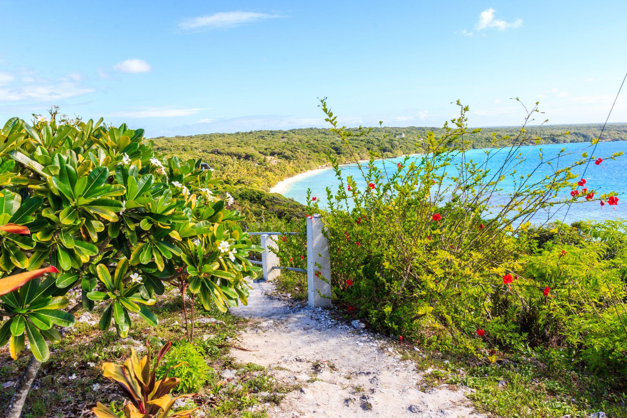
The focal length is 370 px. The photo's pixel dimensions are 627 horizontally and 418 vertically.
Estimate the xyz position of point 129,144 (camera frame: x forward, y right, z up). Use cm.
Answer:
(248, -125, 44)

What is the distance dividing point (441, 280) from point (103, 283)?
9.50 feet

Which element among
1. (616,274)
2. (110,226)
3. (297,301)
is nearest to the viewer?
(110,226)

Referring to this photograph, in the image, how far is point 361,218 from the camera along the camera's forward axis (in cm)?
425

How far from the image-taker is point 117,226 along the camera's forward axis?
1967mm

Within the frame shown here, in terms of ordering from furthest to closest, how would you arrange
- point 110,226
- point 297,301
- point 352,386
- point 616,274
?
point 297,301, point 616,274, point 352,386, point 110,226

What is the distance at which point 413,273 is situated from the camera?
375 cm

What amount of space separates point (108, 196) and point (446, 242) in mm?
3206

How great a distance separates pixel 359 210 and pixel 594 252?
252 centimetres

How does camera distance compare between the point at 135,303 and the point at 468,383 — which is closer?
the point at 135,303

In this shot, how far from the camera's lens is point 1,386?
267cm

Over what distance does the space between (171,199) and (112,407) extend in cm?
115

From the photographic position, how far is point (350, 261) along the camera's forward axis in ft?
13.9

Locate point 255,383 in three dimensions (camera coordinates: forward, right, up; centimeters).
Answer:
(280, -44, -134)

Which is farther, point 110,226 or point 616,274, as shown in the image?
point 616,274

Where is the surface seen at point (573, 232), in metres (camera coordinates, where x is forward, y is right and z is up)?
(5.58, 3.97, -0.35)

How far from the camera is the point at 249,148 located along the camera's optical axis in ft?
179

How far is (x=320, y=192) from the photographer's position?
4056 cm

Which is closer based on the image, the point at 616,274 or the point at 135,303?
the point at 135,303

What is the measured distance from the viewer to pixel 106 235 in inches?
82.1

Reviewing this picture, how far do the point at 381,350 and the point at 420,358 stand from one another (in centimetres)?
36

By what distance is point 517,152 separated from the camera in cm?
375

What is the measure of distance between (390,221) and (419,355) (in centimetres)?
134
